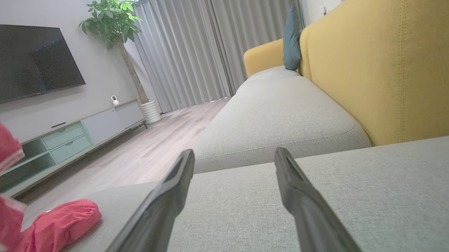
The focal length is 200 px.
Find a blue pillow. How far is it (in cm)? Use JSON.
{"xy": [292, 38], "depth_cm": 157.1}
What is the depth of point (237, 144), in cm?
59.0
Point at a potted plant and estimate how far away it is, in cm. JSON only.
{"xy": [114, 18], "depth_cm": 280.0}
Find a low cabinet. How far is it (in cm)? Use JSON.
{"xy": [73, 135], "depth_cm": 204.8}
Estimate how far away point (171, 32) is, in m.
3.57
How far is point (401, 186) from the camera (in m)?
0.23
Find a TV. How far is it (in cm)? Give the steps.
Pixel: (17, 63)
Opposite edges: (15, 25), (32, 96)
Span in pixels = √((32 - 15)² + (96 - 25)²) = 73 px
Physical span ≈ 74.7 cm
Depth = focal length × physical span / span in pixels = 200 × 74.7 / 73 = 204.7 cm
